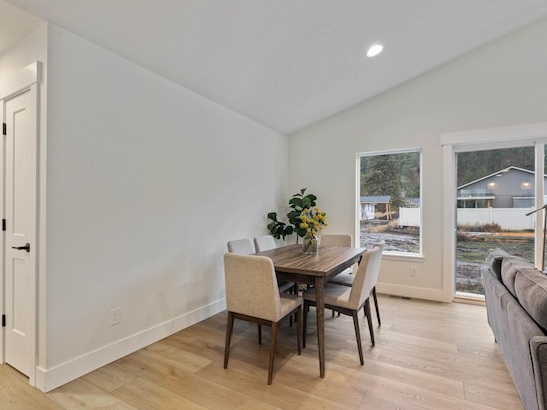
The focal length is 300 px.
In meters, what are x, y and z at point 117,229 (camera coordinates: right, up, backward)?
(-1.27, -0.20, -2.43)

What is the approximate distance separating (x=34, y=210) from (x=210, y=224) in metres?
1.70

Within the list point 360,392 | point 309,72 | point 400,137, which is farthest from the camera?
point 400,137

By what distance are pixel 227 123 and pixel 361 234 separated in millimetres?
2564

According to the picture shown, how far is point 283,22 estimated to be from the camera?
2.53 m

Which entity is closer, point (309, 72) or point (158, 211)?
point (158, 211)

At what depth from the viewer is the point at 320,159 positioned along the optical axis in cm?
484

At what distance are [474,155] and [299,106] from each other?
233 centimetres

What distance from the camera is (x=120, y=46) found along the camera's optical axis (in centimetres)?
234

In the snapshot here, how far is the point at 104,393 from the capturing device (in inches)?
77.3

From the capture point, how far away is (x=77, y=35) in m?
2.14

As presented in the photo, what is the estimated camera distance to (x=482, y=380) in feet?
7.22

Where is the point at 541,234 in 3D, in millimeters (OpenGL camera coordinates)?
(3131, -346, -3686)

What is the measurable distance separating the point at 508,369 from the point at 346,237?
1.92 meters

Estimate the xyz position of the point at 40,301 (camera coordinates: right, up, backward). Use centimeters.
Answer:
(-158, -65, -200)

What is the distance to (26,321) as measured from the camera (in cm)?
210

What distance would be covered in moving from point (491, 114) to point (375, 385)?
11.4 ft

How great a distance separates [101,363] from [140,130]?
6.25ft

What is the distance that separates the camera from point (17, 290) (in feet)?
7.16

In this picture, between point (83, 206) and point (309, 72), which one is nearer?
point (83, 206)

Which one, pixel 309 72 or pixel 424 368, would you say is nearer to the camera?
pixel 424 368

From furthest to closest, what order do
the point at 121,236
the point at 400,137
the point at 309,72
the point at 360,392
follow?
1. the point at 400,137
2. the point at 309,72
3. the point at 121,236
4. the point at 360,392

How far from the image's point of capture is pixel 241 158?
3989mm
